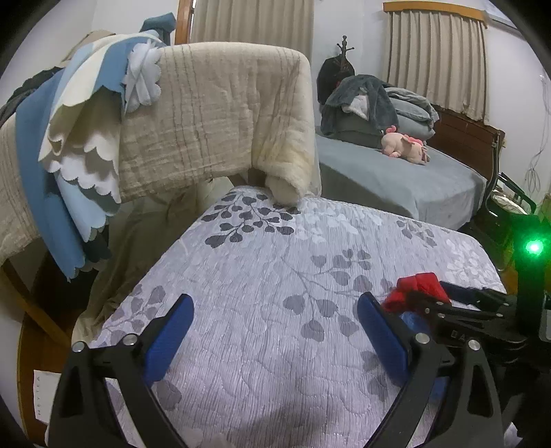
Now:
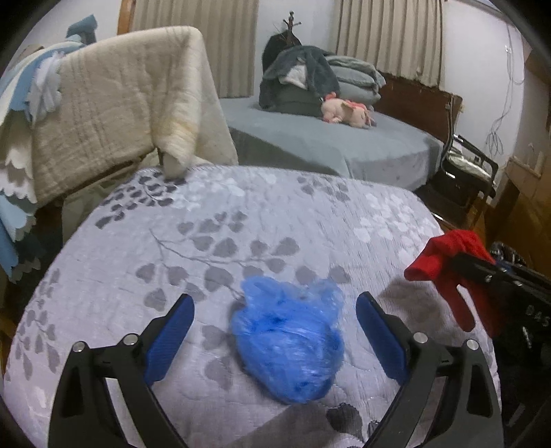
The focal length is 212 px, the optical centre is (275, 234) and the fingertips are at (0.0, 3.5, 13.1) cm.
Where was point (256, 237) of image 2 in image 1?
[383, 276]
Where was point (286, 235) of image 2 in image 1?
[401, 275]
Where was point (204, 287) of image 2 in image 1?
[355, 319]
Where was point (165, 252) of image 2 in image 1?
[308, 284]
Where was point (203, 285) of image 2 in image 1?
[353, 317]
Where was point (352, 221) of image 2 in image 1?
[442, 265]
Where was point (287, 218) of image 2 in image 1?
[399, 260]
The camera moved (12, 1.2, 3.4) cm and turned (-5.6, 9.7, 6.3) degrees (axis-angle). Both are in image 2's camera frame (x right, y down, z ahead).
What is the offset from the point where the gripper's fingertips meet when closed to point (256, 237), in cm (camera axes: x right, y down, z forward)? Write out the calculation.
Match in image 1: (383, 276)
Lens distortion: too large to triangulate
Estimated depth ≈ 23.3 cm
Right of the camera = (x − centre x) × depth / focal length = (256 − 275) × 23.3 / 212 = -2.1 cm
Down from the camera = (y − centre y) × depth / focal length = (237 − 234) × 23.3 / 212 = 0.3 cm
From the fingertips = (right, down, depth) − fingertips = (-2.1, 0.3, 23.3) − (0.0, 3.5, 13.1) = (-2.1, -3.2, 10.2) cm
Is that point where the fingertips would close? no
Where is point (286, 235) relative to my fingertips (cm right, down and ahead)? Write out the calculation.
Match in image 1: (401, 275)
Lens distortion: too large to triangulate
Estimated depth ≈ 24.0 cm
Right of the camera = (x − centre x) × depth / focal length = (286 − 275) × 24.0 / 212 = 1.2 cm
Down from the camera = (y − centre y) × depth / focal length = (235 − 234) × 24.0 / 212 = 0.1 cm
From the fingertips = (right, down, depth) − fingertips = (1.2, 0.1, 24.0) − (0.0, 3.5, 13.1) = (1.2, -3.4, 10.9) cm
Is that point where the fingertips would close? no
